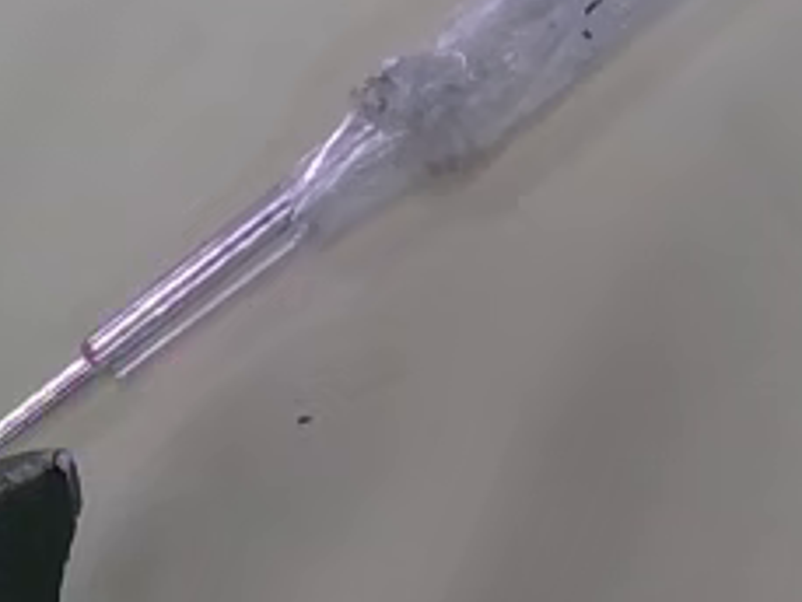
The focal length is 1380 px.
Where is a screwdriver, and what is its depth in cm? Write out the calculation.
Pixel: (432, 117)
Edge pixels: (393, 61), (476, 165)
Apparent span = sqrt((476 - 393)^2 + (165 - 61)^2) = 133 px
True span ≈ 1.4 cm
Distance = focal length * true span / apparent span = 1380 * 1.4 / 133 = 14.5 cm
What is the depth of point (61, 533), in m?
0.102
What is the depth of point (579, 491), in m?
0.136
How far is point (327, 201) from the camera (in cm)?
14.1
